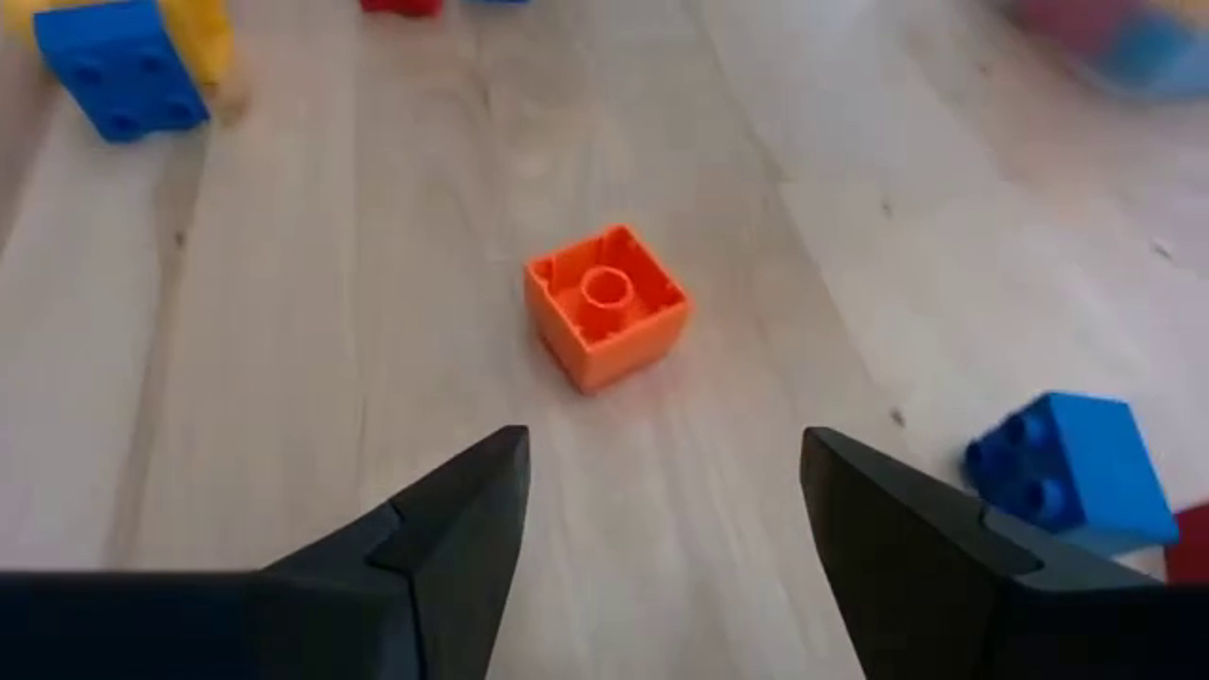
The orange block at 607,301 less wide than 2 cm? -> no
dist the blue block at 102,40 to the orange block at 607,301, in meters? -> 0.164 m
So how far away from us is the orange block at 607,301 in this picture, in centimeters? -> 16.1 cm
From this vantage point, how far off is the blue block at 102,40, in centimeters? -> 17.4 cm
